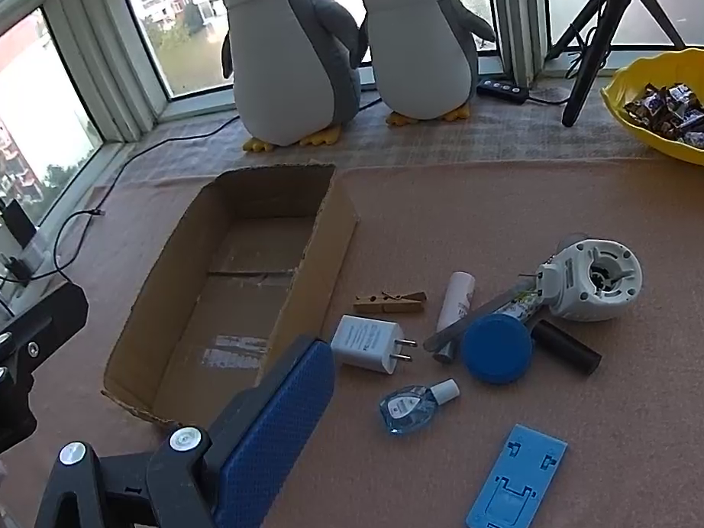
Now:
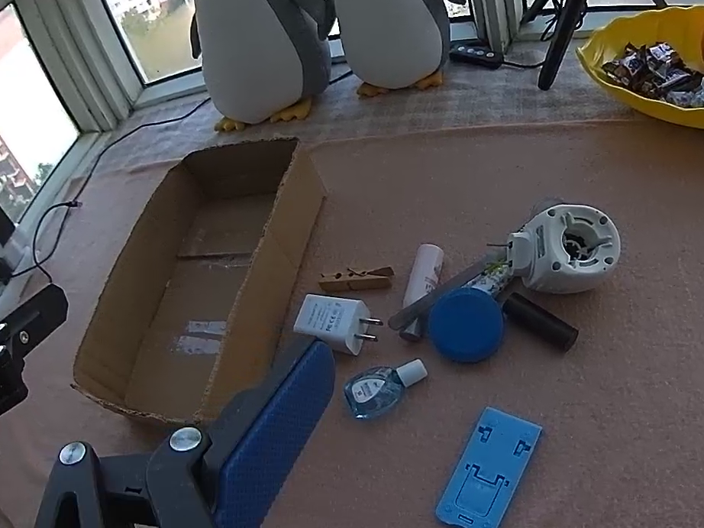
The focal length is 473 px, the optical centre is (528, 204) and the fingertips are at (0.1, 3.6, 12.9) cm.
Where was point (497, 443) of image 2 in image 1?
[525, 457]
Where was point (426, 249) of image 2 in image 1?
[459, 276]
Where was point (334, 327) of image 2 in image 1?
[370, 347]
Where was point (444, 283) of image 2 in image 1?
[476, 309]
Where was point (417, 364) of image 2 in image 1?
[450, 384]
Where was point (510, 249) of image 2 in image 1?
[539, 279]
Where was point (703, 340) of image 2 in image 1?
out of view
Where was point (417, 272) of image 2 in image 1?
[450, 298]
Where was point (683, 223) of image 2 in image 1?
[698, 258]
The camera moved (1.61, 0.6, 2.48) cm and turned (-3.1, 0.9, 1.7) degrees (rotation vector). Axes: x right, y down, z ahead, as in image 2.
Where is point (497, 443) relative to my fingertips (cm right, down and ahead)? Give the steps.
Same point in image 1: (525, 457)
Lens distortion: too large to triangulate
Depth: about 25.0 cm
Right of the camera: about -1.8 cm
Down from the camera: about 13.8 cm
Offset = (right, down, depth) - fingertips = (-1.8, 13.8, 25.0) - (0.1, 3.6, 12.9) = (-1.9, 10.2, 12.1) cm
If I closed now, would that point be between the fingertips? no
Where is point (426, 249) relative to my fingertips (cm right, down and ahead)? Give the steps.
Same point in image 1: (459, 276)
Lens distortion: small
With the camera's turn undone = (459, 276) rotated by (3.1, -0.9, -1.7) degrees = (454, 252)
Shift in x = 454 - 426 = 28 px
Pixels from centre = 454 - 528 = -74 px
Depth = (focal length * move right - pixels from centre * move ahead) / shift = (473 * 1.61 - (-74) * 2.48) / 28 = (761.53 - (-183.52)) / 28 = 945.05 / 28 = 33.8 cm
Right of the camera = (x - centre x) * depth / focal length = (426 - 528) * 33.8 / 473 = -7.3 cm
Down from the camera = (y - centre y) * depth / focal length = (249 - 204) * 33.8 / 473 = 3.2 cm
Offset = (right, down, depth) - fingertips = (-7.3, 3.2, 33.8) - (0.1, 3.6, 12.9) = (-7.4, -0.4, 20.9) cm
If I closed now, would that point be between the fingertips? no
